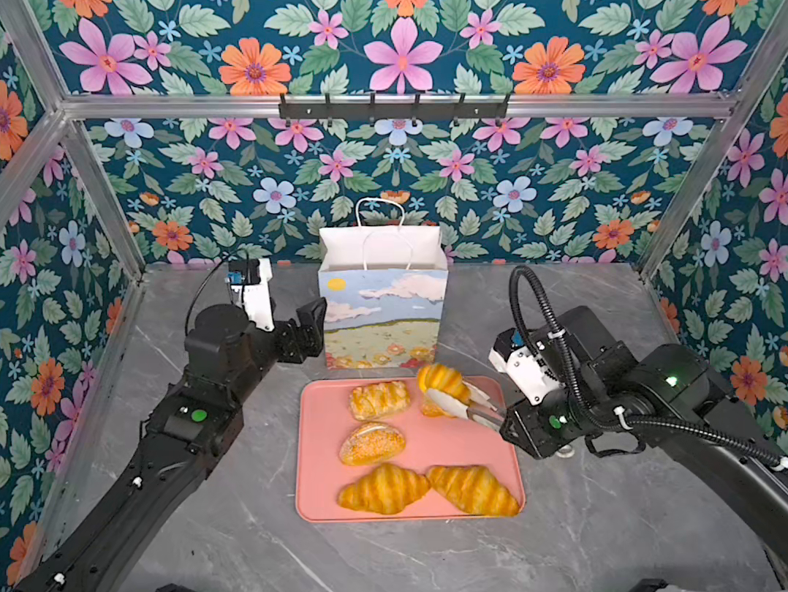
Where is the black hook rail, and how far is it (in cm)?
(373, 109), 94.0 cm
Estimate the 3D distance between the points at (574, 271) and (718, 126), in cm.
38.9
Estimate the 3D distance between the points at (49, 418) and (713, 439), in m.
1.01
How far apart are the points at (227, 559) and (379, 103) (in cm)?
79.9
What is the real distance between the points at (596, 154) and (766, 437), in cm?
74.4
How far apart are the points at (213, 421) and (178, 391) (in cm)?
7.1
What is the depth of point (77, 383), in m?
1.06
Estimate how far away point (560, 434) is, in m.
0.60
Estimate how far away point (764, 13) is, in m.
0.84
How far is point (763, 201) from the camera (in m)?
0.92
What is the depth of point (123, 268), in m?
1.24
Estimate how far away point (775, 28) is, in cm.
84.4
